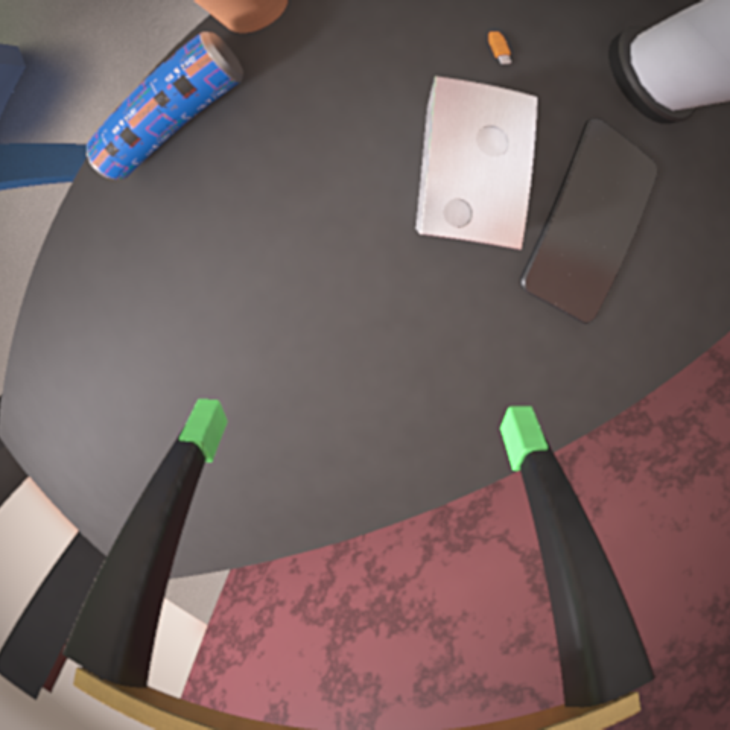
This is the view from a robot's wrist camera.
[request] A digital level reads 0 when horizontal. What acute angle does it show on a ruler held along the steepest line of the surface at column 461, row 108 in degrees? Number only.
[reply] 0
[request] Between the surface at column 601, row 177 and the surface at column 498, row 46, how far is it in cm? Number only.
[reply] 12.3
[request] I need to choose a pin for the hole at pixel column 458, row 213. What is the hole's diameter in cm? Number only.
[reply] 1.6
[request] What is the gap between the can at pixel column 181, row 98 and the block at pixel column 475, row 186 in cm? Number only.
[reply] 13.5
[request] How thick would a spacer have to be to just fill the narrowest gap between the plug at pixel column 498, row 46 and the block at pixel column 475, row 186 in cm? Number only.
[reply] 4.7
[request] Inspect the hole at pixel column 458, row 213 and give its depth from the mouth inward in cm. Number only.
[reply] 0.9
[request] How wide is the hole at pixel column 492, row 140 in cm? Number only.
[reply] 1.8
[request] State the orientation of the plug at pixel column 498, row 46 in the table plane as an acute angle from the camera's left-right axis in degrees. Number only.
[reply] 73
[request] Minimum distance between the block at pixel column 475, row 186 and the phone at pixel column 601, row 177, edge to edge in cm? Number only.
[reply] 3.1
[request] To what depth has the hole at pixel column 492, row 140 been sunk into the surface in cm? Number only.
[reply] 0.4
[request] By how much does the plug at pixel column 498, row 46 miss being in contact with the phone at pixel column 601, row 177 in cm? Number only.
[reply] 7.1
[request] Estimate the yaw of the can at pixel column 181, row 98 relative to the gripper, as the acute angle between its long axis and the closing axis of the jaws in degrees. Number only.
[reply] 27
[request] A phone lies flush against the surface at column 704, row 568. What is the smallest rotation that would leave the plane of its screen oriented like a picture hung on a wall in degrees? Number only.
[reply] 0
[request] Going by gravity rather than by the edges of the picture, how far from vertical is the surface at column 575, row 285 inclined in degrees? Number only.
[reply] 90
